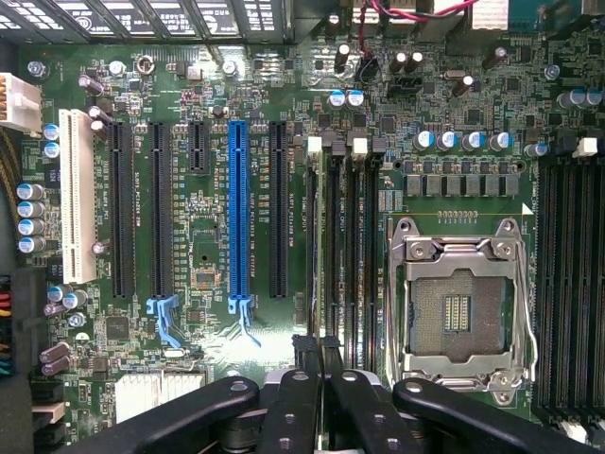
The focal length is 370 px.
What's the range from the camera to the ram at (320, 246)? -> 19.1 centimetres
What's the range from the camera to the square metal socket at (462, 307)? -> 19.9 centimetres
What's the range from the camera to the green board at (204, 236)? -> 19.8 centimetres
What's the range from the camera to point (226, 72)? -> 19.4 centimetres
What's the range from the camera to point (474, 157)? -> 19.8 centimetres
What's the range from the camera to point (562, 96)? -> 19.7 centimetres
